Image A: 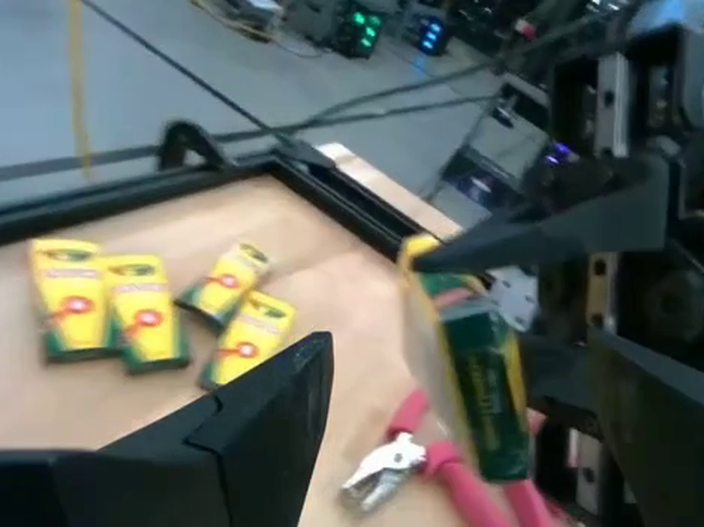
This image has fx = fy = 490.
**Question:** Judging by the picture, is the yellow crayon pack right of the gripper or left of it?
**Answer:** left

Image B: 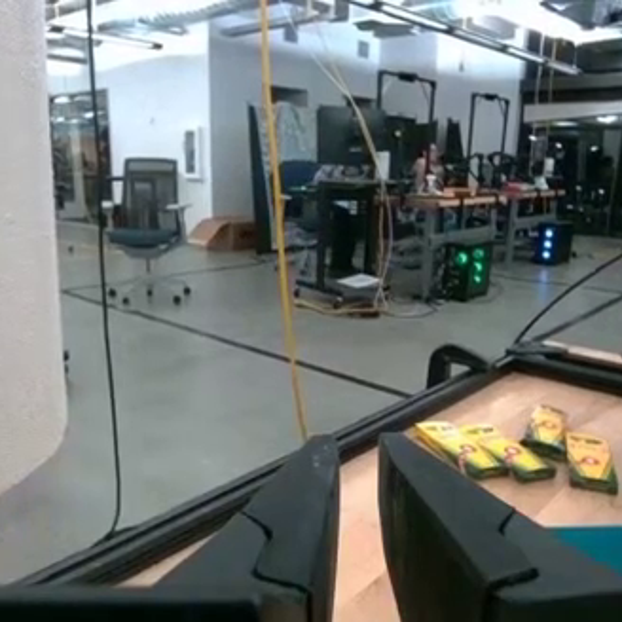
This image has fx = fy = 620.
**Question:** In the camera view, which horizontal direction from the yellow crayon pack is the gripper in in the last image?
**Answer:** left

